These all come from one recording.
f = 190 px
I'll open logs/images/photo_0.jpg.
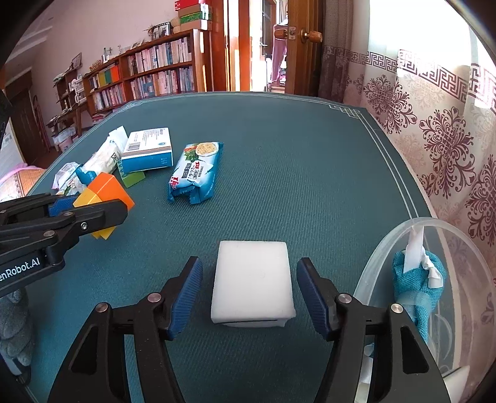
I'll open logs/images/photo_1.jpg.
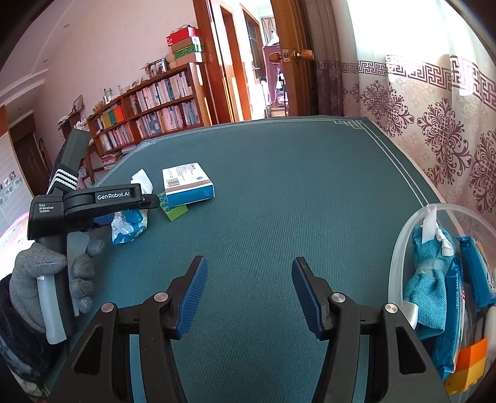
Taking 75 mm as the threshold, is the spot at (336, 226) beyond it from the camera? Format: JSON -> {"estimate": true}
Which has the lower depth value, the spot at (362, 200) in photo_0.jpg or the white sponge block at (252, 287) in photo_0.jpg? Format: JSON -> {"estimate": "white sponge block at (252, 287) in photo_0.jpg"}
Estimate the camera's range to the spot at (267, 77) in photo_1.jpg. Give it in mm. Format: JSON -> {"estimate_mm": 2273}
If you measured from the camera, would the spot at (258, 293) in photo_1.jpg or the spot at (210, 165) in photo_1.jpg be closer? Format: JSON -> {"estimate": "spot at (258, 293) in photo_1.jpg"}
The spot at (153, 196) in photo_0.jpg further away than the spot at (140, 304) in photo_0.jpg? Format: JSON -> {"estimate": true}
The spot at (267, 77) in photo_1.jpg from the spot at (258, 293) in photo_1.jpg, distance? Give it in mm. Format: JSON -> {"estimate_mm": 2909}
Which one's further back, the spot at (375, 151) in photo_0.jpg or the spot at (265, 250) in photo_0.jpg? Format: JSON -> {"estimate": "spot at (375, 151) in photo_0.jpg"}
